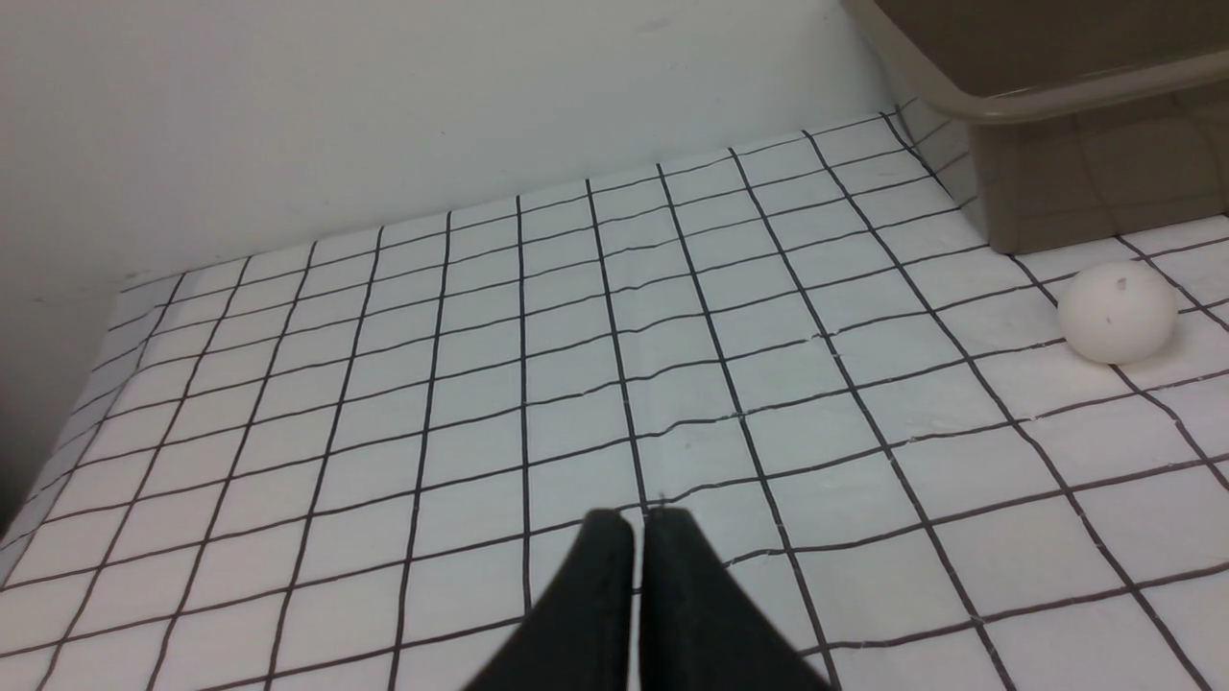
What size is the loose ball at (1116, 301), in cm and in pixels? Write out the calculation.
Physical size: about 4.0 cm
Opposite edges: (1111, 262), (1125, 364)
Size in the image = sqrt((1125 - 1111)^2 + (364 - 262)^2) = 103 px
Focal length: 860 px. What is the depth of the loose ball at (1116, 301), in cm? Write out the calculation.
Distance from the camera = focal length * physical size / size in the image = 860 * 4.0 / 103 = 33.4 cm
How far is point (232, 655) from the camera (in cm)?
33.0
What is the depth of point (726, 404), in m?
0.383
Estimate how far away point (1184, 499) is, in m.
0.294
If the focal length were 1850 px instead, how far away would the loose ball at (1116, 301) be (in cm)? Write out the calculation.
Distance from the camera = focal length * physical size / size in the image = 1850 * 4.0 / 103 = 71.8 cm
